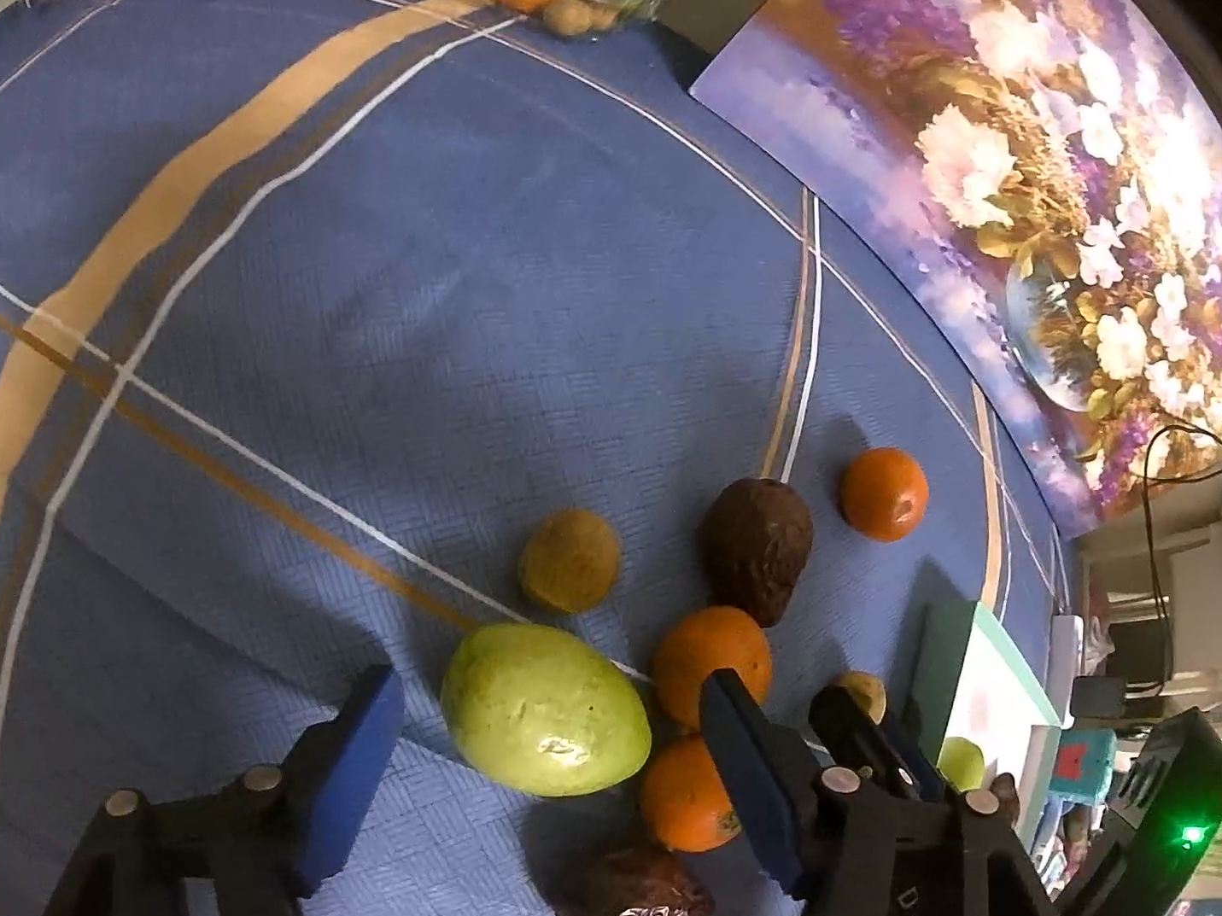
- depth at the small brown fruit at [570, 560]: 5 inches
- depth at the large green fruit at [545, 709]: 4 inches
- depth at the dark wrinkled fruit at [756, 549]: 6 inches
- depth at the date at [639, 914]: 4 inches
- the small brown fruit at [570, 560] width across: 1 inch
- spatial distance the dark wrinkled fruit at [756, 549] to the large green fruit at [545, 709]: 3 inches
